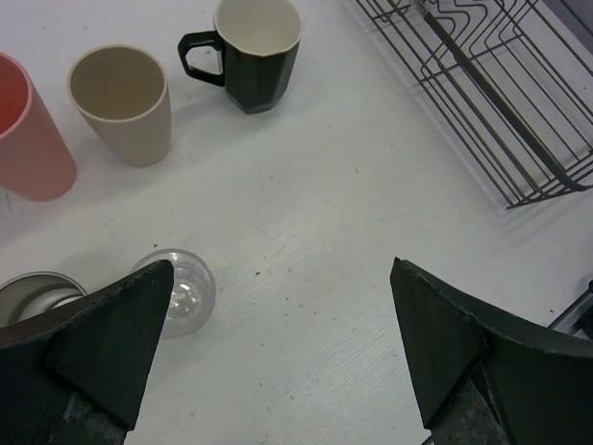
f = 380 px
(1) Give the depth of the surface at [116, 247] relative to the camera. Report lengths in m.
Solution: 0.369 metres
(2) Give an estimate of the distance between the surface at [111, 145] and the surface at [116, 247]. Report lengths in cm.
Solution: 9.9 centimetres
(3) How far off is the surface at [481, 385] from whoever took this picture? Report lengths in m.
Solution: 0.083 metres
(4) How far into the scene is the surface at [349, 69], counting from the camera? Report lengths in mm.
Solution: 486 millimetres
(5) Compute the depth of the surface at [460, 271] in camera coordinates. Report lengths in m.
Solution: 0.422 metres
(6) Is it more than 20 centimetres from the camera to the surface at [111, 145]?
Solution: yes
